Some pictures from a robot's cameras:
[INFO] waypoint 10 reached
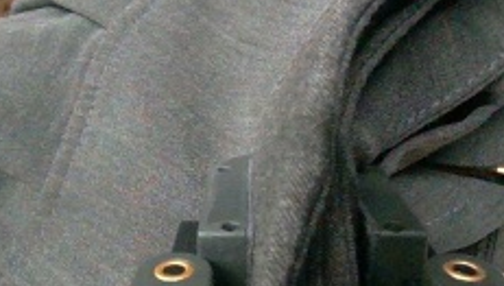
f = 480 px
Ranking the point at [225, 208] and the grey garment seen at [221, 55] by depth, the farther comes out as the grey garment seen at [221, 55].
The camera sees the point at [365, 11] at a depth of 8.5cm.
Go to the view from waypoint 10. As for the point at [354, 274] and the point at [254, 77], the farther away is the point at [254, 77].
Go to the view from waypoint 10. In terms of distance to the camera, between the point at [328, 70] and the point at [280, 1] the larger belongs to the point at [280, 1].
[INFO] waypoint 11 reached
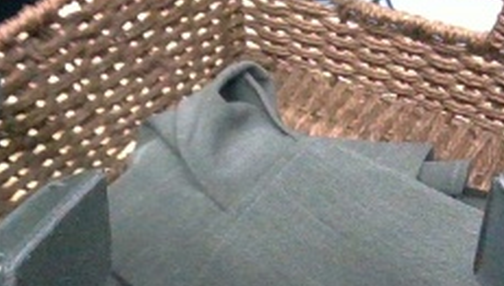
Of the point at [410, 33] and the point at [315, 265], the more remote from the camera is the point at [410, 33].
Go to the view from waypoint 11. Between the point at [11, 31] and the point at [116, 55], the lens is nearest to the point at [11, 31].
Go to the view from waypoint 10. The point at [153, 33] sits 13.3cm from the camera.
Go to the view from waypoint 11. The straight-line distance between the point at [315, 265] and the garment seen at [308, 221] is 2.0cm.
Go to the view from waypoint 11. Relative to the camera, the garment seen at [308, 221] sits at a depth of 20.0cm.
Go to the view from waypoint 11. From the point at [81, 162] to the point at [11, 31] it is 8.9cm.
